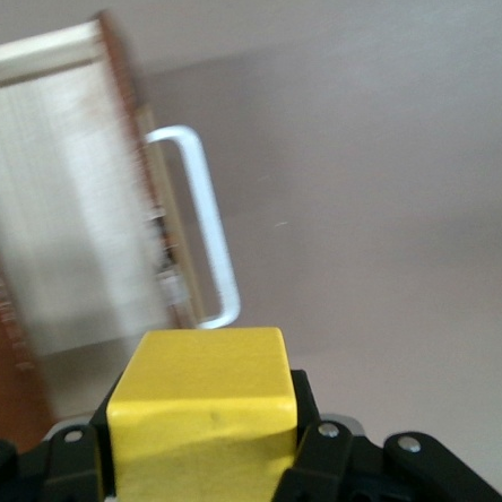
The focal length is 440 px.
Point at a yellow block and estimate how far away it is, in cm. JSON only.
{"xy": [201, 406], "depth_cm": 11.5}
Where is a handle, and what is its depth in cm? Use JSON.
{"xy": [182, 135], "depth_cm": 34.0}
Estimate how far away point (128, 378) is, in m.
0.13
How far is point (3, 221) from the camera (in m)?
0.37
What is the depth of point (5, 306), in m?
0.30
